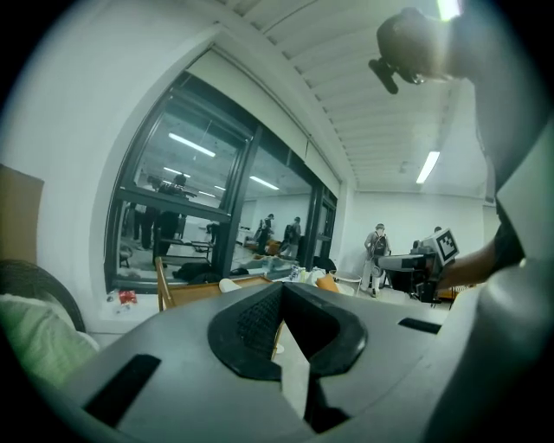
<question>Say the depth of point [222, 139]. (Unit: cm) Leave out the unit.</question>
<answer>107.1</answer>
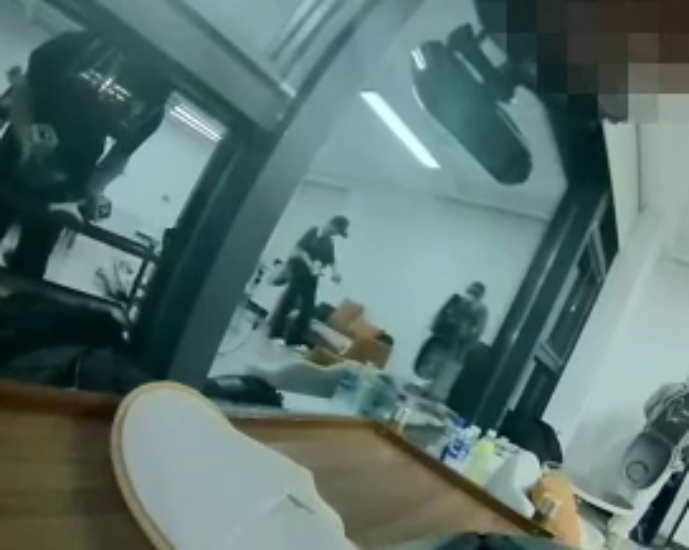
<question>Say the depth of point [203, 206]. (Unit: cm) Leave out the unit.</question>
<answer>74.8</answer>
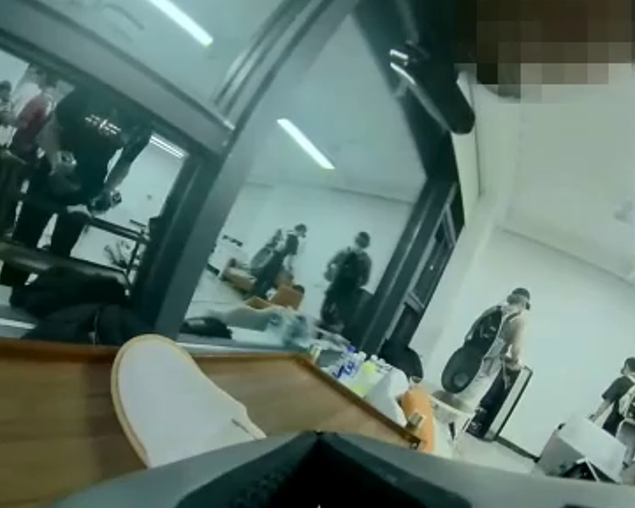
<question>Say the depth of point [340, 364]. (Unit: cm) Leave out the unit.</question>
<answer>129.9</answer>
